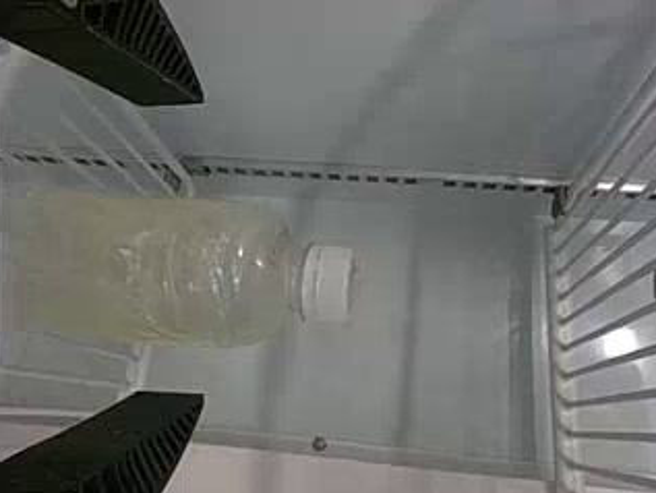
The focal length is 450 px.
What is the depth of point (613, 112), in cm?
24.4
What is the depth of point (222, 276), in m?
0.159
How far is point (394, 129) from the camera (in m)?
0.276
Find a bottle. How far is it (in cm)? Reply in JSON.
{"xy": [129, 268], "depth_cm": 15.8}
